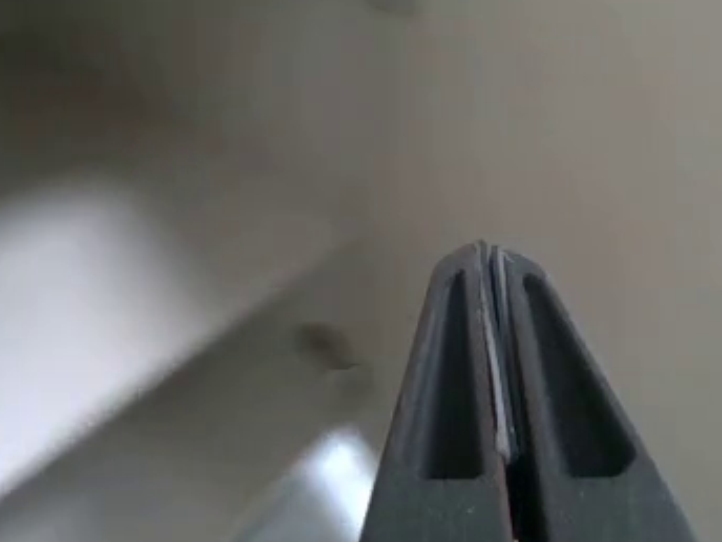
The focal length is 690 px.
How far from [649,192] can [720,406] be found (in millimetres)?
167

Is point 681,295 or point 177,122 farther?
point 177,122

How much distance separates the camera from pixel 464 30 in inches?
17.93

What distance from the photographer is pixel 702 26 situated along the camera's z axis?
36.2cm

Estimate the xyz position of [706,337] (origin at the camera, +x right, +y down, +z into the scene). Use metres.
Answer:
(0.238, 0.045, 0.444)

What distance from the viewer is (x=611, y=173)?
1.435 feet

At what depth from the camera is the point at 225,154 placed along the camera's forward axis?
70.2cm

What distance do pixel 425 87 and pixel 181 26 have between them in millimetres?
272

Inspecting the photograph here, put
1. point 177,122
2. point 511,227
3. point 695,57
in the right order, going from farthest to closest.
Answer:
point 177,122 > point 511,227 > point 695,57

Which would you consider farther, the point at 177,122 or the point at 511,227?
the point at 177,122

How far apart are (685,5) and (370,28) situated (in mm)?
226

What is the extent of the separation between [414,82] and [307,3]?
0.357 feet

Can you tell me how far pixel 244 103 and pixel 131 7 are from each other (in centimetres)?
15.5

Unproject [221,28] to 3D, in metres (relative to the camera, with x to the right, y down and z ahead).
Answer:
(-0.118, -0.209, 0.617)

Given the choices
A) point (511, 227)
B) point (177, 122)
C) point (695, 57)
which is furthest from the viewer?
point (177, 122)

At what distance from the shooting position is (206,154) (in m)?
0.705

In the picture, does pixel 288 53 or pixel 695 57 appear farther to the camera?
pixel 288 53

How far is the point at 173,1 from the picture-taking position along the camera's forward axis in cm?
64.2

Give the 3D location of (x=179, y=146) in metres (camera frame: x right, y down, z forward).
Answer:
(-0.179, -0.124, 0.712)

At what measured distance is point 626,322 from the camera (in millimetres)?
481

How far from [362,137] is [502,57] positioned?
0.510 feet

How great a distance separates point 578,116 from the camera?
0.433 metres

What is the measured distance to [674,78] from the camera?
1.262 feet
